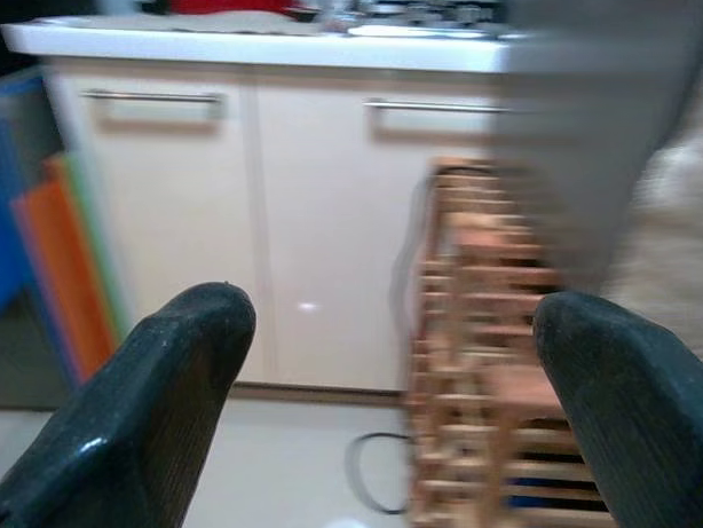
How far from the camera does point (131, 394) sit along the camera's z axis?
61 millimetres

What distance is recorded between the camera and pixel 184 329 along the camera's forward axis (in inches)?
2.88

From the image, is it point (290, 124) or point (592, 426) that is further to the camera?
point (290, 124)

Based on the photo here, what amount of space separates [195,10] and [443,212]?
685 mm

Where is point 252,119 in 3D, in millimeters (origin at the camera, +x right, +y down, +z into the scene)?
(-156, -226, 735)

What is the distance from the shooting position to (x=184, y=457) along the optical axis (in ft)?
0.239

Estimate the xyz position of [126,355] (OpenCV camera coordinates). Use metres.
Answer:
(-0.033, 0.013, 0.068)

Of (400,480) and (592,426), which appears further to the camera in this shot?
(400,480)

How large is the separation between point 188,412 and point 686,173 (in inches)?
11.32

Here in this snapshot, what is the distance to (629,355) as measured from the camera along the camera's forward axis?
71mm

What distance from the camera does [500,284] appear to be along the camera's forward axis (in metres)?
0.460

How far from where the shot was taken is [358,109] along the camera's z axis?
71.3cm

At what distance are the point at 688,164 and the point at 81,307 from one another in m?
0.963

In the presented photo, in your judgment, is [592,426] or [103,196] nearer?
[592,426]

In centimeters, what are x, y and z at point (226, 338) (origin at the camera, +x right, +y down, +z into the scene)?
(-2.3, 1.4, 8.7)

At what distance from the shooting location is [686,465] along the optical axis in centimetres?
6.0

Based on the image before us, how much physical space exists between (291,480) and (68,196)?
25.82 inches

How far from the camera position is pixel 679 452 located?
61 millimetres

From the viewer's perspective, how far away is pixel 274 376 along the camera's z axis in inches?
39.40

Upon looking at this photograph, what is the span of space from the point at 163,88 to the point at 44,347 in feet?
1.914

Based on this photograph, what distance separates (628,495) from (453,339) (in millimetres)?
521
